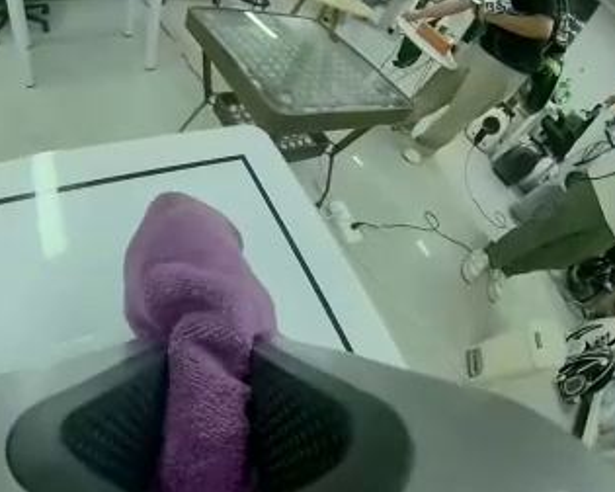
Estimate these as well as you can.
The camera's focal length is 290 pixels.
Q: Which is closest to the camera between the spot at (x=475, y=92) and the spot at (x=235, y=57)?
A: The spot at (x=235, y=57) sits closer.
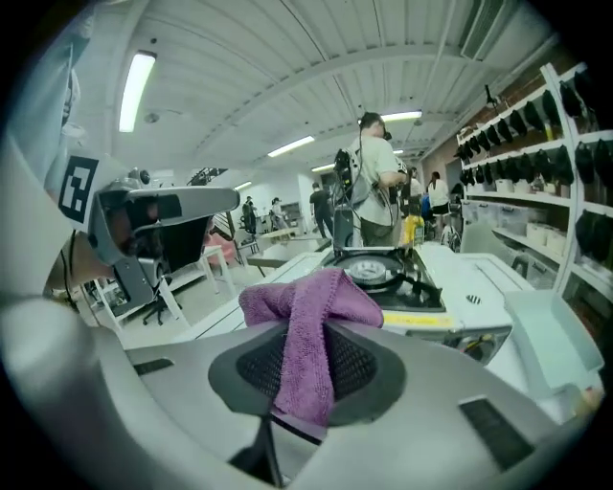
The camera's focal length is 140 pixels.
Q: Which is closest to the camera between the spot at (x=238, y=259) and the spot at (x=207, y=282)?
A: The spot at (x=207, y=282) sits closer.
